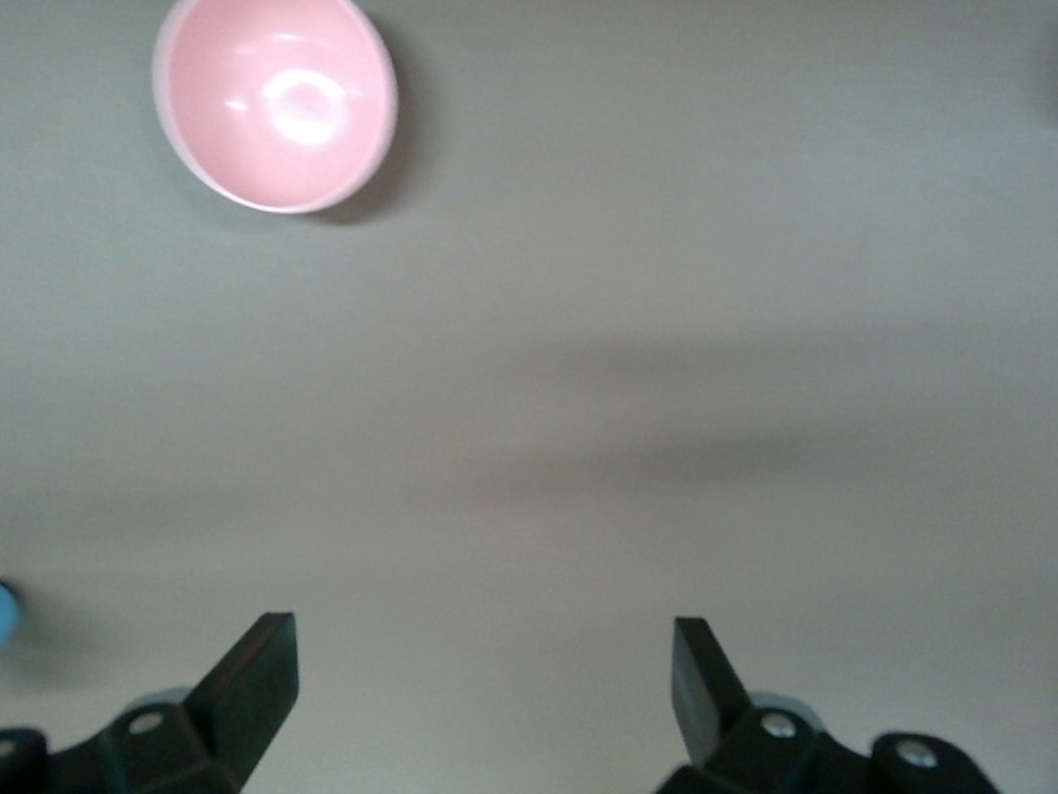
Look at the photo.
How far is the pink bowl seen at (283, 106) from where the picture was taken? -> 17 inches
